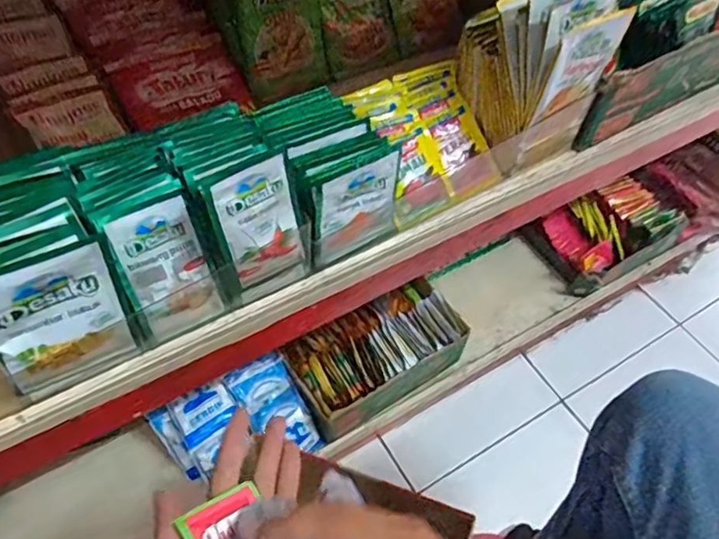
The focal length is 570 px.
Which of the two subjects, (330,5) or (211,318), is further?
(330,5)

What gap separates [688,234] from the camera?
3.439 feet

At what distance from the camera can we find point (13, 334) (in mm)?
341

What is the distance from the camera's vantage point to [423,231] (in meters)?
0.509

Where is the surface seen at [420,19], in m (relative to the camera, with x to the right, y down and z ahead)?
(0.070, -0.284, 0.649)

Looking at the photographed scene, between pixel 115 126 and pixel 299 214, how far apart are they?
21.9cm

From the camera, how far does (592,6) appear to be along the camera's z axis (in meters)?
0.459

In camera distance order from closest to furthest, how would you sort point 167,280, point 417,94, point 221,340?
1. point 167,280
2. point 221,340
3. point 417,94

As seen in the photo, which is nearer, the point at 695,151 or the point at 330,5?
the point at 330,5

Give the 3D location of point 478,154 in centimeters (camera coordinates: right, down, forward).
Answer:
(11.2, -10.9, 54.1)

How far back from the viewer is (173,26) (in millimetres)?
581

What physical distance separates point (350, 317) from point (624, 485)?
45.1 centimetres

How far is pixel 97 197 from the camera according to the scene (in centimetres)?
37.8

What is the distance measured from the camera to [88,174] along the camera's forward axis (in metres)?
0.386

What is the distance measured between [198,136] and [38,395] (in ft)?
0.694

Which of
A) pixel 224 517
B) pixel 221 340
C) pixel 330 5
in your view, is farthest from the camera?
pixel 330 5

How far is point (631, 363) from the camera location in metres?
1.032

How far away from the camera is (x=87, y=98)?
0.509 m

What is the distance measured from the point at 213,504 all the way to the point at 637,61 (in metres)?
0.547

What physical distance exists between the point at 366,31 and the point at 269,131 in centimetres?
23.4

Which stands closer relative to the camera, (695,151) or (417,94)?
(417,94)

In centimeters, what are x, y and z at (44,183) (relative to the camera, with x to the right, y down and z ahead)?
(-20.8, -5.7, 37.4)

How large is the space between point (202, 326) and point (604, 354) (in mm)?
817
